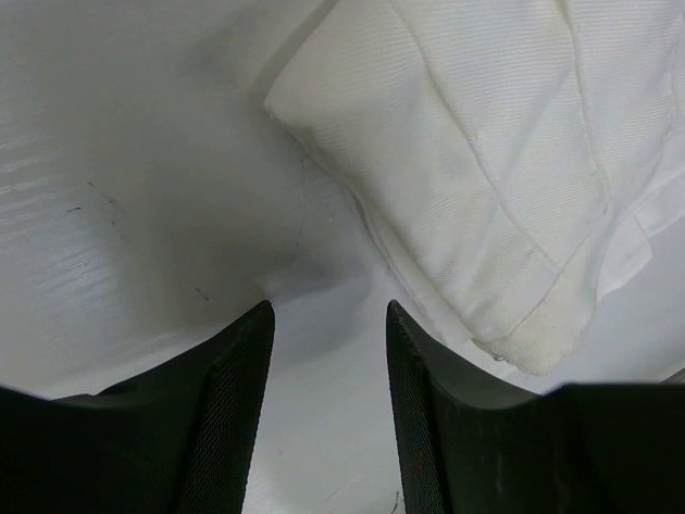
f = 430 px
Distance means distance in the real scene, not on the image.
how far point (x=625, y=50) from point (x=108, y=167)
Tell me briefly. -> The estimated distance from point (x=108, y=167) to point (x=625, y=50) is 164 mm.
Say the depth of point (x=108, y=167). Answer in a sentence. -> From where the picture was taken, point (x=108, y=167) is about 105 mm away.
depth of point (x=629, y=333)
Tell me briefly. -> Point (x=629, y=333) sits 291 mm from the camera.
